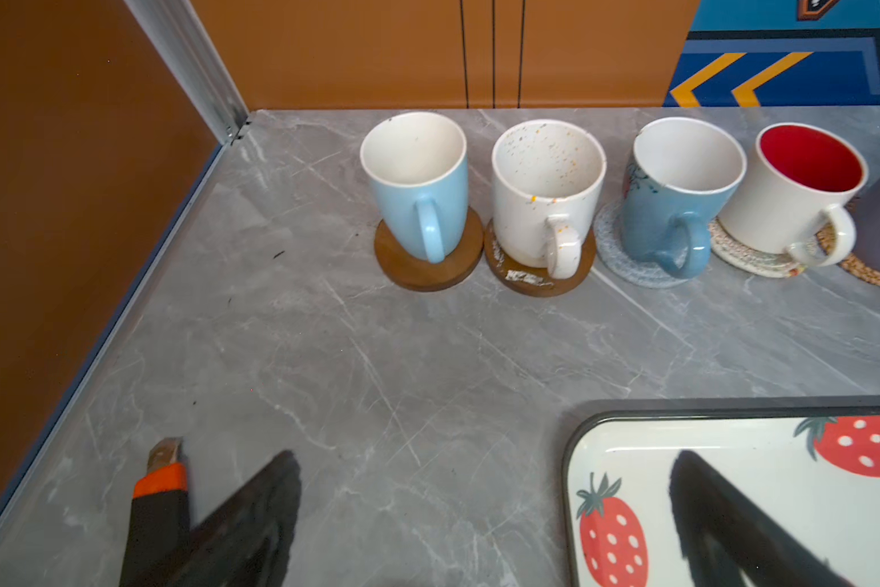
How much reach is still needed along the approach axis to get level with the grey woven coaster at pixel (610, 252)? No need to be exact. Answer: 27 cm.
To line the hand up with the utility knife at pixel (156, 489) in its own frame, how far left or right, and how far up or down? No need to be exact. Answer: 22 cm to the left, 16 cm down.
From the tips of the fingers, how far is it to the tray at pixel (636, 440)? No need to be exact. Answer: 22 cm.
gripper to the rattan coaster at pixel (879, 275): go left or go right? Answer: Right.
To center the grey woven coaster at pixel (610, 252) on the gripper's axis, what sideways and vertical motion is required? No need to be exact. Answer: 12 cm to the right, 8 cm down.
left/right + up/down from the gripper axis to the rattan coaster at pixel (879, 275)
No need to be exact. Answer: 37 cm to the right, 9 cm down.
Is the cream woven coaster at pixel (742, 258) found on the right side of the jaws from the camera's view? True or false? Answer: True.
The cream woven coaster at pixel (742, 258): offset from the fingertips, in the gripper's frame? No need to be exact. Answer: 25 cm to the right, 8 cm down, 26 cm forward.
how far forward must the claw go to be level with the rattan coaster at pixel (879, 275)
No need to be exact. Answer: 24 cm.
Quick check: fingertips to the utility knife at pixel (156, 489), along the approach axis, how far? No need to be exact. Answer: 11 cm.
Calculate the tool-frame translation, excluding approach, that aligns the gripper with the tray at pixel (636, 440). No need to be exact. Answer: 11 cm to the right, 15 cm down.
